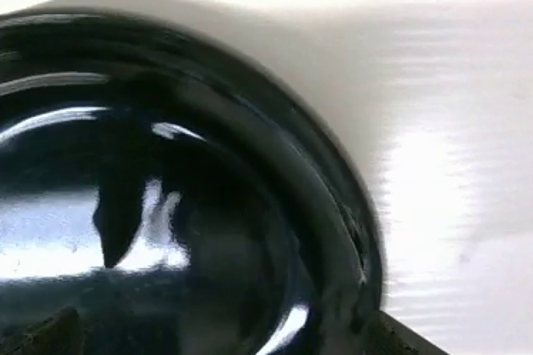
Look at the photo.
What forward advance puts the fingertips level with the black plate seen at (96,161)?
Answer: 2.4 cm.
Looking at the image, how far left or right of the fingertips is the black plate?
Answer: 3.1 cm to the left.
